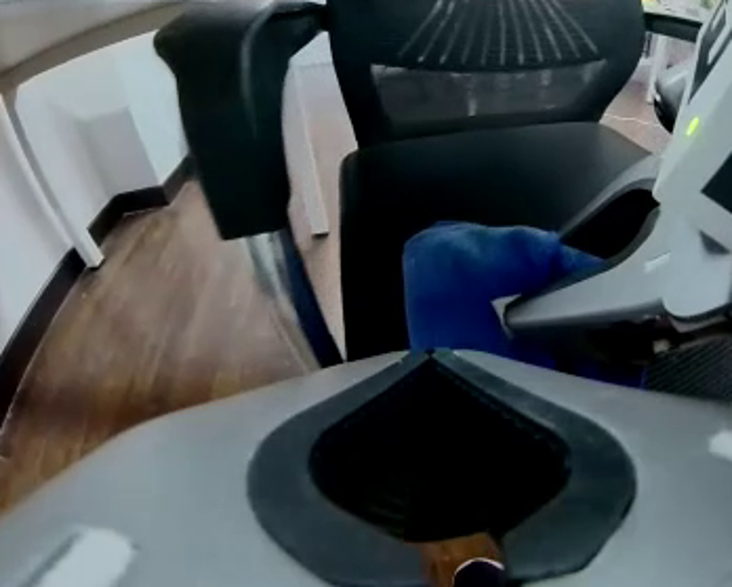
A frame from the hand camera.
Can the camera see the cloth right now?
yes
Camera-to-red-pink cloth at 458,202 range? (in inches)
I can't spot any red-pink cloth.
